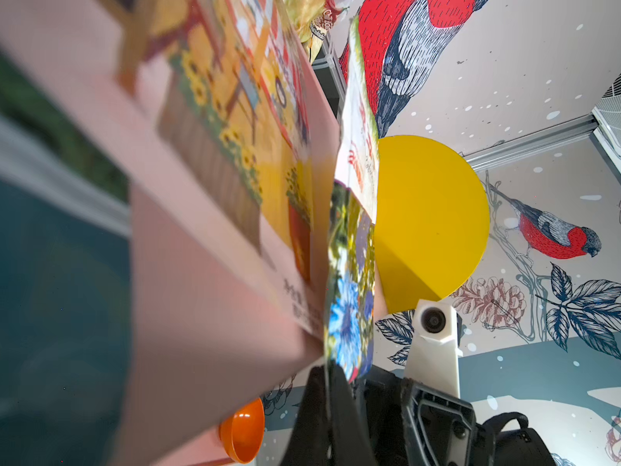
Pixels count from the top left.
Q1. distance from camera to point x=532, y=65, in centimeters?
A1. ~43.8 centimeters

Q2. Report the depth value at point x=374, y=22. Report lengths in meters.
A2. ~0.358 meters

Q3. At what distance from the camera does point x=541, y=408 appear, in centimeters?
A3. ~50.5 centimeters

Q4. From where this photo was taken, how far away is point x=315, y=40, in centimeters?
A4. ~26.2 centimeters

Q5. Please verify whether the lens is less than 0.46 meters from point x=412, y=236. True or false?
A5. True

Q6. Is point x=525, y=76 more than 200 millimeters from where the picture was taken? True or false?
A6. True

